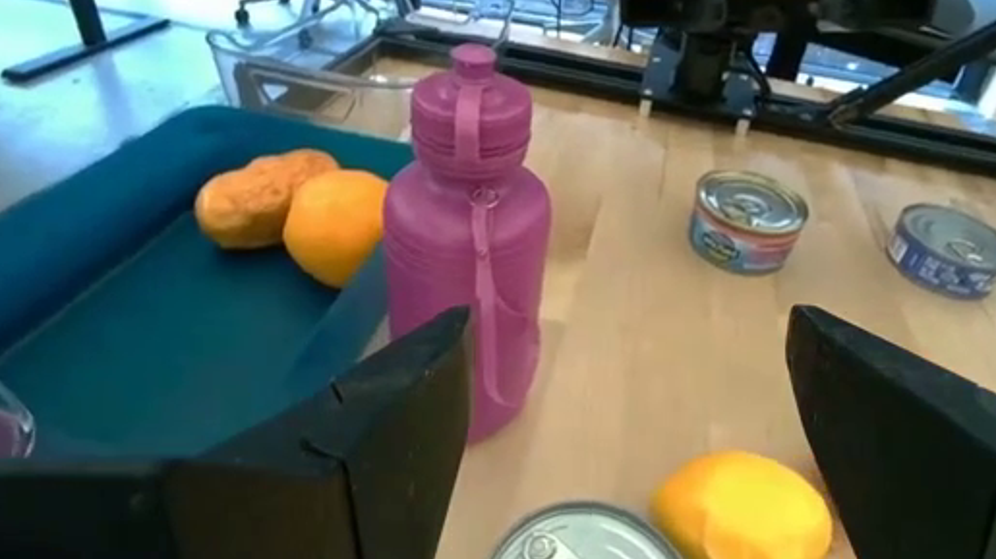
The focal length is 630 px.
<question>Looking at the picture, what's the actual width of the can located at column 747, row 219? Give it in cm. Format: JSON</question>
<answer>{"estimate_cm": 7.5}</answer>
<question>which one closer to camera, the can located at column 747, row 219 or the purple bottle located at column 468, row 207? Format: JSON</question>
<answer>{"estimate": "purple bottle"}</answer>
